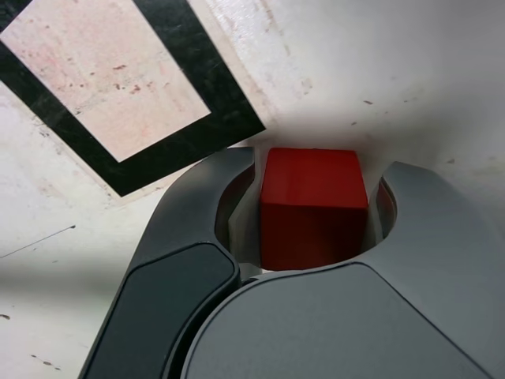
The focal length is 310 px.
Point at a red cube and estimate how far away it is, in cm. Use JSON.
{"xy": [312, 201], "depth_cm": 11.2}
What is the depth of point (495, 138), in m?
0.126
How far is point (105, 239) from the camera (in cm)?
20.8
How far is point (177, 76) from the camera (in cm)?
12.8
